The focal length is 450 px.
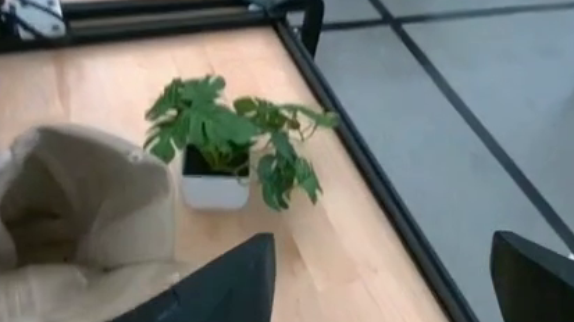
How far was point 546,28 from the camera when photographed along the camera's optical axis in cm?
250.4

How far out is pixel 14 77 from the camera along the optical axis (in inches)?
22.53

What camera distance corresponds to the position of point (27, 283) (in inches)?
9.34

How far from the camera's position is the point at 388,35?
87.59 inches

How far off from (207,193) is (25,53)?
13.17 inches

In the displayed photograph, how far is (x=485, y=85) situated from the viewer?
6.827ft

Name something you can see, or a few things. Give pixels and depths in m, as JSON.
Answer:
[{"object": "small potted plant", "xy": [231, 136], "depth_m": 0.389}]

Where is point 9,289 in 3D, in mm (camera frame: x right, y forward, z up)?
(-136, 233, -64)

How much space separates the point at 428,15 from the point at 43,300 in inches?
98.98

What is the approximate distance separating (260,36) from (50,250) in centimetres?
44.7

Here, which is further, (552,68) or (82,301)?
(552,68)

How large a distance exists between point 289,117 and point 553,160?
69.35 inches

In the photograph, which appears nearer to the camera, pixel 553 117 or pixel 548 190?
pixel 548 190

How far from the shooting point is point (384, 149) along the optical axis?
172.8 centimetres

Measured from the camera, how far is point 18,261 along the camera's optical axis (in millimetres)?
327

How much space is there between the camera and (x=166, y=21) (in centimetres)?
65.6

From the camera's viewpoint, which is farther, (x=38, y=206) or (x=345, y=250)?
(x=345, y=250)

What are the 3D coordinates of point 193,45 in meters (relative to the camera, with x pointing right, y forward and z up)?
(-0.128, 0.651, 0.163)
